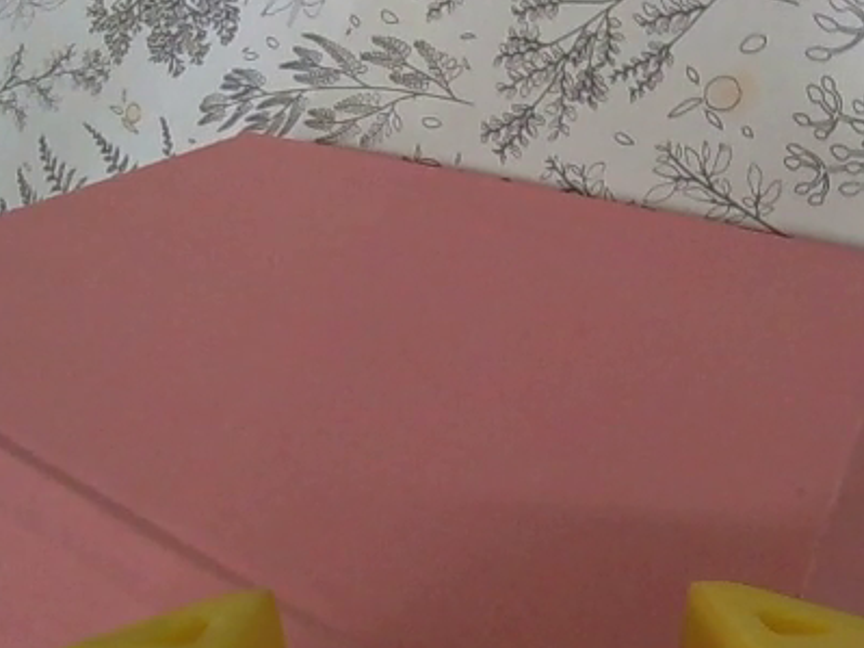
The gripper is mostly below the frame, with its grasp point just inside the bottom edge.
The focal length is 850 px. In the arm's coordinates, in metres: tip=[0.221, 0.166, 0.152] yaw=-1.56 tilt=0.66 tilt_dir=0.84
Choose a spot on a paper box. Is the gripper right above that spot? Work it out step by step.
Paper box: pixel (468, 412)
Spot straight below the gripper: (532, 590)
Gap right in the picture ≈ -0.023 m
Gap up in the picture ≈ 0.017 m
Picture right, in the arm's axes = (cos(yaw), sin(yaw)) = (cos(-1.56), sin(-1.56)) = (0.011, -1.000)
Picture up, in the arm's axes = (-sin(yaw), cos(yaw)) = (1.000, 0.011)
Move = gap right · picture right + gap up · picture up = -0.023 · (0.011, -1.000) + 0.017 · (1.000, 0.011) = (0.017, 0.023) m
Goal = tip + move = (0.221, 0.166) + (0.017, 0.023) = (0.238, 0.189) m
Distance to move = √(0.017² + 0.023²) = 0.029 m
Lined up (within 0.02 m)? 0.029 ≥ 0.02, so no
